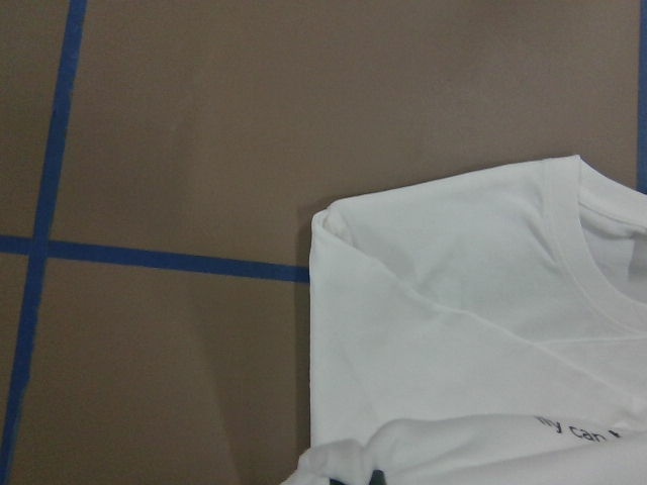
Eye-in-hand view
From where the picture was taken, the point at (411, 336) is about 29.8 cm away.
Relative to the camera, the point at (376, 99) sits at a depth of 31.0 cm.
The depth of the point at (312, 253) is 29.1 cm.
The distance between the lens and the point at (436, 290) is 30.4 cm.
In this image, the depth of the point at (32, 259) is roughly 26.8 cm.
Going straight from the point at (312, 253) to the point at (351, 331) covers 5.4 cm.
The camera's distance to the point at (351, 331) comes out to 29.2 cm.
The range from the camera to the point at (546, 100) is 33.2 cm.
